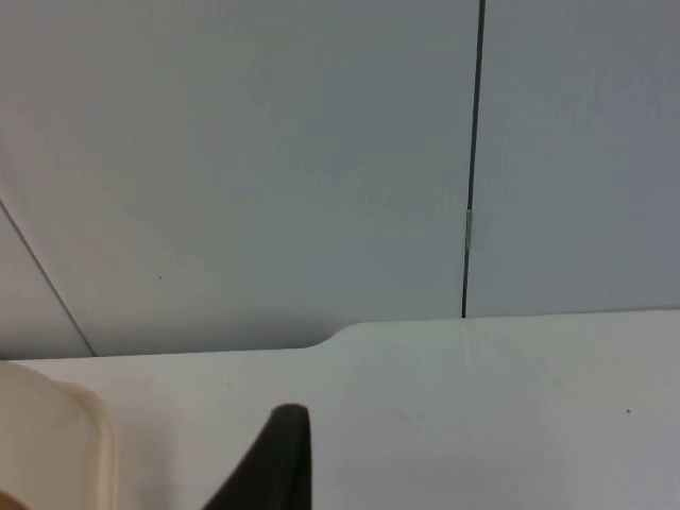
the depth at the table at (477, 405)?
Around 58.2 centimeters.
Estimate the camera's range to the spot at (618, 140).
Around 49.0 centimeters.
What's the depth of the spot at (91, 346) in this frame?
Around 69.9 centimeters.
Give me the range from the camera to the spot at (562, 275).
Around 60.4 centimeters.
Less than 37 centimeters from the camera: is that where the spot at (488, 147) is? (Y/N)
N.
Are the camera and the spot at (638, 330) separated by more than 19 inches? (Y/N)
Y.
